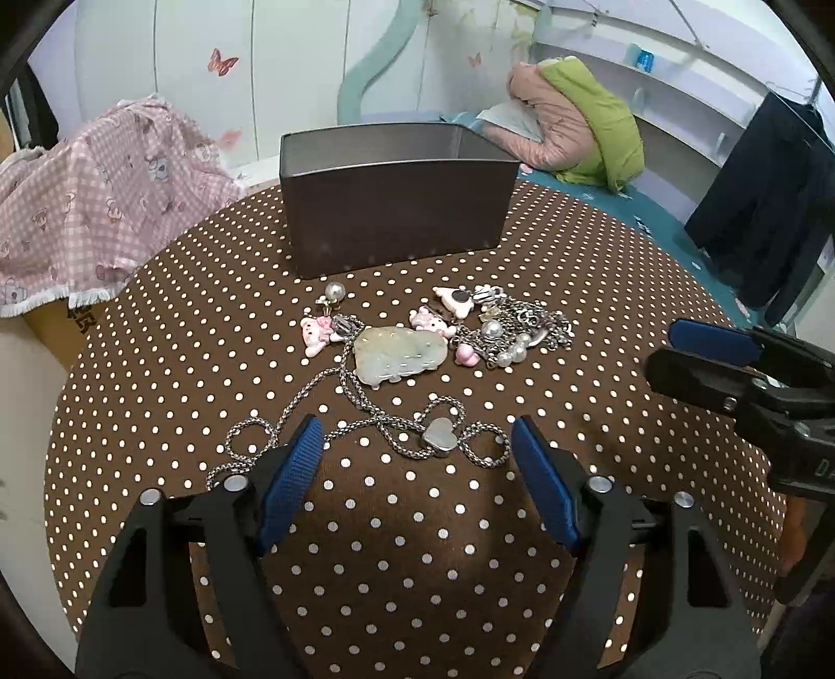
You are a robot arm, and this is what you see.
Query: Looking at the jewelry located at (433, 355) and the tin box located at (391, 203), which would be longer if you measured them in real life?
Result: tin box
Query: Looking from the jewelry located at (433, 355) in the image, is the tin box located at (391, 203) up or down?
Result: up
